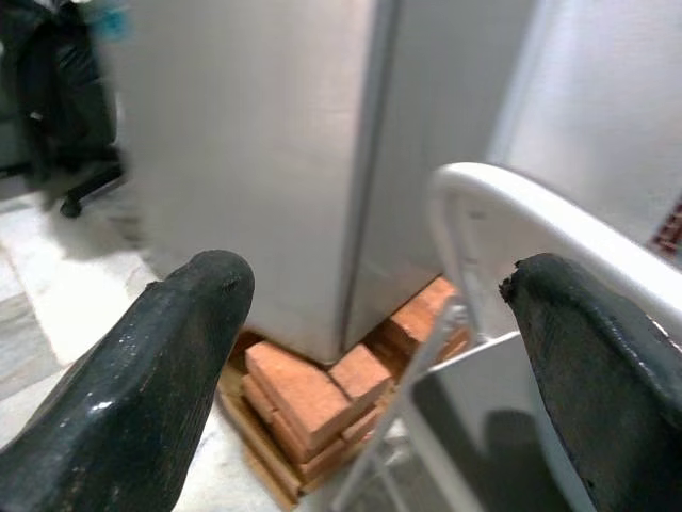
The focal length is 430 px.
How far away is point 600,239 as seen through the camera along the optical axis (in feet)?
0.628

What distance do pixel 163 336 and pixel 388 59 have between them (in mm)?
491

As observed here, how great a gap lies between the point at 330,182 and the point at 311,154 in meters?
0.042

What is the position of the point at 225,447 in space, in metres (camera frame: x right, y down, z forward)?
(-0.223, 0.384, 0.839)

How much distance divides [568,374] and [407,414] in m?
0.422

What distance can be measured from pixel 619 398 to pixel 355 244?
1.830 ft

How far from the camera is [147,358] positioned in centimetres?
6.1

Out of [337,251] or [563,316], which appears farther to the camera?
[337,251]

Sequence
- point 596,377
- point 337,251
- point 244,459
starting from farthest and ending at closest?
point 244,459 > point 337,251 > point 596,377

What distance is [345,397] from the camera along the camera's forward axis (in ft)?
2.375

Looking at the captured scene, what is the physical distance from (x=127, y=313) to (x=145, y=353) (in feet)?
0.039

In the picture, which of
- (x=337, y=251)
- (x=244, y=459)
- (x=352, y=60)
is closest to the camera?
(x=352, y=60)

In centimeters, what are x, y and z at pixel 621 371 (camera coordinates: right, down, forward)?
(4.2, 1.8, 6.5)

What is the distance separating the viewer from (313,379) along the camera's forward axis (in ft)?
2.412

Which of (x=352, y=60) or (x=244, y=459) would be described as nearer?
(x=352, y=60)

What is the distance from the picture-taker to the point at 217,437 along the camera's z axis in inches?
33.52

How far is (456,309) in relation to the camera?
1.584ft

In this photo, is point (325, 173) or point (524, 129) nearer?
point (325, 173)

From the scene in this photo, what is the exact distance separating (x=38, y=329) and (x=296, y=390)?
0.728 m

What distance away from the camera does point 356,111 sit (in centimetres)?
49.4

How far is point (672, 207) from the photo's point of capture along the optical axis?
0.625 meters

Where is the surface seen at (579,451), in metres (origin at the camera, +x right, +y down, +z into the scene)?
(0.042, 0.036, 0.076)

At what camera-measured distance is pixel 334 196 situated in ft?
1.812
